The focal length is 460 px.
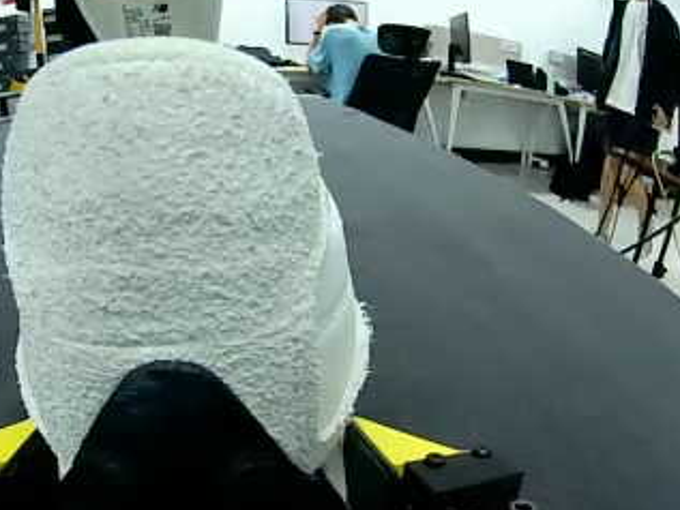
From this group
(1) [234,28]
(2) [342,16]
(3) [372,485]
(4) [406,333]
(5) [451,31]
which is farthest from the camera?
(5) [451,31]

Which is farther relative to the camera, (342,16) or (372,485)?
(342,16)

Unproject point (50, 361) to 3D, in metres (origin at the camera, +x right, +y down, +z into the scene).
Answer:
(-0.048, 0.019, 0.064)

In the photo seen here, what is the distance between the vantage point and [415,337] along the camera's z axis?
7.80 inches

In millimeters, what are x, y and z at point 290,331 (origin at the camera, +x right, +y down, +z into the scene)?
(-8, 13, 75)

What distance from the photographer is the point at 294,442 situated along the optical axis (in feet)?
0.258

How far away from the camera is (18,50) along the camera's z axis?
2.062 metres

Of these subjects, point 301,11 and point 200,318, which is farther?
point 301,11

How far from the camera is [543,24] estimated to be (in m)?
3.571

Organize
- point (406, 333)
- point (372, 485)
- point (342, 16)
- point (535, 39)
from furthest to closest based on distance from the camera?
1. point (535, 39)
2. point (342, 16)
3. point (406, 333)
4. point (372, 485)

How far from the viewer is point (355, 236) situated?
0.961 feet

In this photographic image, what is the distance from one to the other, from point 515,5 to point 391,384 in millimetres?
4277

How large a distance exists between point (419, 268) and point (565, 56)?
4536 mm

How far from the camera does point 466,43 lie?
9.461ft

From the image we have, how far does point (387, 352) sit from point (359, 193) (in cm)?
20.6

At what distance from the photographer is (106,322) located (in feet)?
0.208

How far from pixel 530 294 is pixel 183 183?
8.93 inches

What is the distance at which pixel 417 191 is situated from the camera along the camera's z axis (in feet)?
1.291

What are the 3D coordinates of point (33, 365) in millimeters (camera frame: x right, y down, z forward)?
(-53, 20, 65)

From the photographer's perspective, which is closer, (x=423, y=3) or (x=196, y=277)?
(x=196, y=277)

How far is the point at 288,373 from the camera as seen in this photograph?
76 mm

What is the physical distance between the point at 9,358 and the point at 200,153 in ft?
0.497

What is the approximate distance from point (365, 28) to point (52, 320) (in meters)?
2.527
